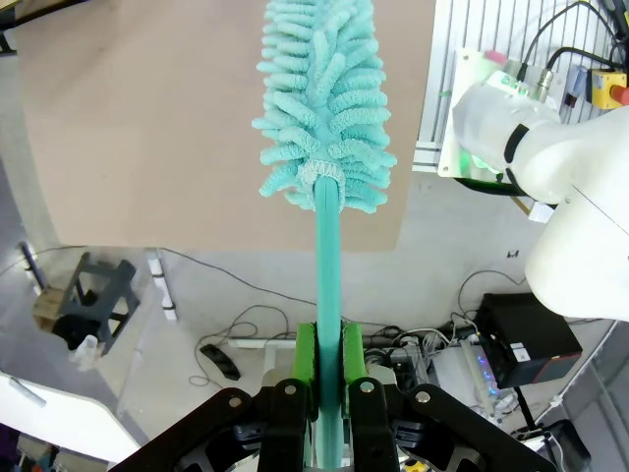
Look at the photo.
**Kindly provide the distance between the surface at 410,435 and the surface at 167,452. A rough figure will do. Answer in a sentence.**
Measured in 3D, the distance from the surface at 410,435 to the surface at 167,452 is 70 millimeters.

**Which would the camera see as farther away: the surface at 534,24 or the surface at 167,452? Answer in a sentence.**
Between the surface at 534,24 and the surface at 167,452, the greater distance from the camera belongs to the surface at 534,24.

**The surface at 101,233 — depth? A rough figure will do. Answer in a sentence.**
The range from the camera to the surface at 101,233 is 526 millimeters.

